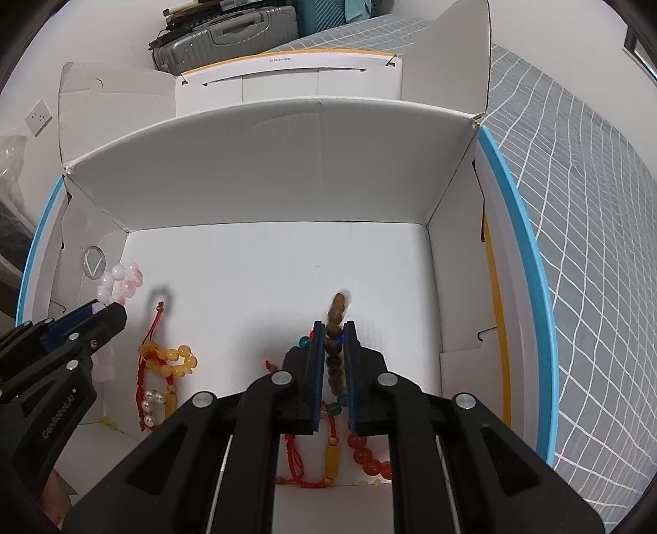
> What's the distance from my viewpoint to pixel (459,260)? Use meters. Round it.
Maybe 0.15 m.
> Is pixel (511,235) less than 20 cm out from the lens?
yep
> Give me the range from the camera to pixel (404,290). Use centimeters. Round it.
It's roughly 20 cm from the lens.
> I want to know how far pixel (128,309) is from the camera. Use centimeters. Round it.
About 19 cm.
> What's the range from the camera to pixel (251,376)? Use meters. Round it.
Roughly 0.17 m from the viewpoint.
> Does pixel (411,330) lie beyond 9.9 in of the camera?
nope
